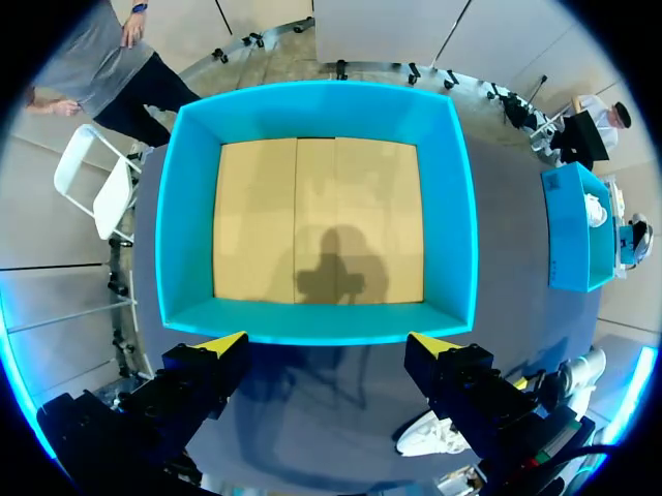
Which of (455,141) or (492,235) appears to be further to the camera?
(492,235)

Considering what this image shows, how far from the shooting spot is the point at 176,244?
23.7 centimetres

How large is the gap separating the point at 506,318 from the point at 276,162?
559 millimetres

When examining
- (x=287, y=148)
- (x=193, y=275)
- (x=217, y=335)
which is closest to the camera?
(x=217, y=335)

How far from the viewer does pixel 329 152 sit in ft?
1.109

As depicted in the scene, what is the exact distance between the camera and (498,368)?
1.140ft

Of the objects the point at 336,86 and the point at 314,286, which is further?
the point at 314,286

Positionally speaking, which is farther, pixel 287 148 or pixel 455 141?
pixel 287 148

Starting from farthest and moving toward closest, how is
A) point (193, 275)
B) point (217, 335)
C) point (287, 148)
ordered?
1. point (287, 148)
2. point (193, 275)
3. point (217, 335)

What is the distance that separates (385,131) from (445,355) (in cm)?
33.9

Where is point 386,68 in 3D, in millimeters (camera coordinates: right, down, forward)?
(422, -1366, 1147)

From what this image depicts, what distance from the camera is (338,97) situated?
0.755ft

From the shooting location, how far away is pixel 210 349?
7.5 centimetres

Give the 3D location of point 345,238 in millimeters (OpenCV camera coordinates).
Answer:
(26, -23, 339)

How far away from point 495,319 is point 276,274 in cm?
44.6

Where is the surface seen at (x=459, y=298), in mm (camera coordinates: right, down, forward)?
(158, 55, 228)

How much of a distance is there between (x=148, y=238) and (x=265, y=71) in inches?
60.27

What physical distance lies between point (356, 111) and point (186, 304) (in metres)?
0.361

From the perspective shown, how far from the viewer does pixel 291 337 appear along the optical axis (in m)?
0.206

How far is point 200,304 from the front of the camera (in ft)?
0.955

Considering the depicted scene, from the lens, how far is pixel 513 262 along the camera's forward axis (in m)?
0.346

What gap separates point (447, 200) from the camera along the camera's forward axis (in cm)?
25.7

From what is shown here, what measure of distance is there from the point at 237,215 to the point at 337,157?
192 millimetres
